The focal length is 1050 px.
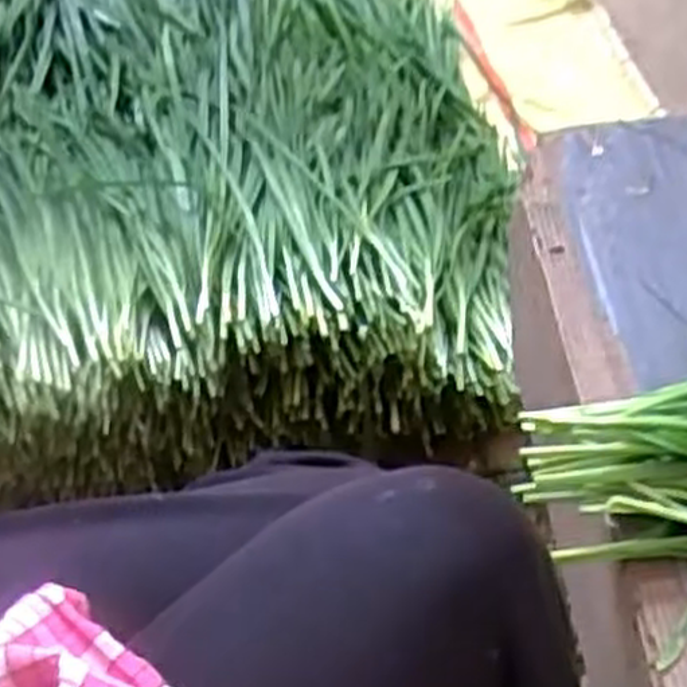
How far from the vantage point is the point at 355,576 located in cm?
29.9

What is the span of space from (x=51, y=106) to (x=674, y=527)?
2.307 ft

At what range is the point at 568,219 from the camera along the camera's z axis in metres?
0.650

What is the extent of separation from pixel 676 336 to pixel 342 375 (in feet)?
0.903

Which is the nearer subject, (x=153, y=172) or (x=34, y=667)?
(x=34, y=667)

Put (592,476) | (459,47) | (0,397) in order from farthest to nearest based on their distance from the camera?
(459,47) > (0,397) > (592,476)

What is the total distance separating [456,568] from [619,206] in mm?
400

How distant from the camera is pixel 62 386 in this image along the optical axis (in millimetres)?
705

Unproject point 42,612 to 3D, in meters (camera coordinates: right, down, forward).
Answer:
(-0.073, 0.065, 0.250)

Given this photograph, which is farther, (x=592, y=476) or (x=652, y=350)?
(x=652, y=350)

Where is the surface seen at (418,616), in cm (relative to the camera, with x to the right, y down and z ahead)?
(2.1, 7.7, 29.6)

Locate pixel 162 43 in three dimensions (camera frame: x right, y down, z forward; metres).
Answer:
(-0.172, -0.283, 1.004)

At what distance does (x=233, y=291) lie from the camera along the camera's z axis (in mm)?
751

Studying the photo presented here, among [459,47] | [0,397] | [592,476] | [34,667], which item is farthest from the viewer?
[459,47]

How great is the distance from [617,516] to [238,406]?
1.224ft

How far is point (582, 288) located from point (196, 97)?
19.57 inches

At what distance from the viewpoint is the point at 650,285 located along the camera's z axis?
1.969 ft

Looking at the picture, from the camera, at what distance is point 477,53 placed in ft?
4.395

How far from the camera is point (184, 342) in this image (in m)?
0.723

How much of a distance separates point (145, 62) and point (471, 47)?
0.493m

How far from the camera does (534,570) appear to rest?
0.979ft

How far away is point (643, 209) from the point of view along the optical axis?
641mm
